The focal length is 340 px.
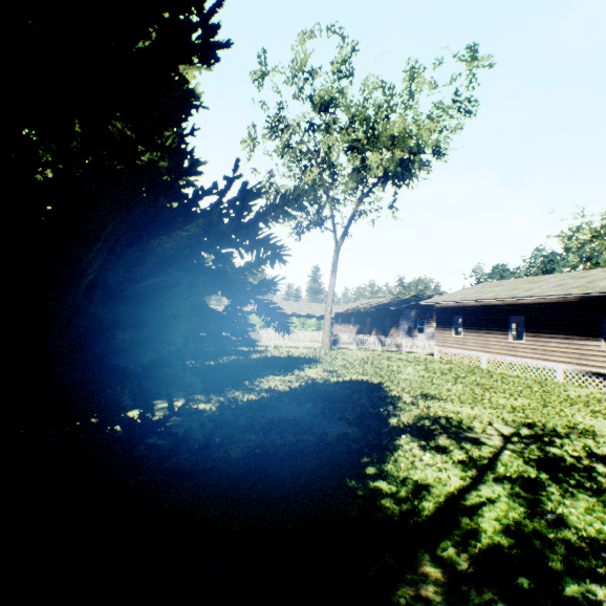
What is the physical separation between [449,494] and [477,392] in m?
9.70

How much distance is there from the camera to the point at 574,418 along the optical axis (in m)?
9.82

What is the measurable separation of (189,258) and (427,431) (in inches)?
284

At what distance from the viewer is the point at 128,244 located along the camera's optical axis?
274 cm

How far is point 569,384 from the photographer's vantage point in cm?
1673

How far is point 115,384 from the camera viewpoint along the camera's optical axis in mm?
1611

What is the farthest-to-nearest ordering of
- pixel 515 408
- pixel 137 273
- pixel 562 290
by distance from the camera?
pixel 562 290 → pixel 515 408 → pixel 137 273

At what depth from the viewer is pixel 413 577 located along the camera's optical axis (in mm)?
3045

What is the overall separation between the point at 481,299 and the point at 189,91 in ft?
75.6

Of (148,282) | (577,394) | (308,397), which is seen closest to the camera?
(148,282)

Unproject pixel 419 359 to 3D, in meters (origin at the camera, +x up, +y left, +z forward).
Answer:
(-4.11, -8.57, 24.79)

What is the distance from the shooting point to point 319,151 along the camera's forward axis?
26.2 meters

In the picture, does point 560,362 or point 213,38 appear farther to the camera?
point 560,362

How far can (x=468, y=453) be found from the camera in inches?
249

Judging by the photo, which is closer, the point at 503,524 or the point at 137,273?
the point at 137,273

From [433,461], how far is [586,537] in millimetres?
2057

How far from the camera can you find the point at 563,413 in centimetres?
1011

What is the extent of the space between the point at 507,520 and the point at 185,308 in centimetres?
461

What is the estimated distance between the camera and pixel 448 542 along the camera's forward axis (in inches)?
138

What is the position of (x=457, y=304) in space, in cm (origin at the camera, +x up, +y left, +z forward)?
(-11, -1141, 2485)

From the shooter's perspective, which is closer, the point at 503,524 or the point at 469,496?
the point at 503,524

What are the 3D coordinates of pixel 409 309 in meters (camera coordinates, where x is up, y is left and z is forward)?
(-0.72, -11.37, 36.00)

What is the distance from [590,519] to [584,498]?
822mm
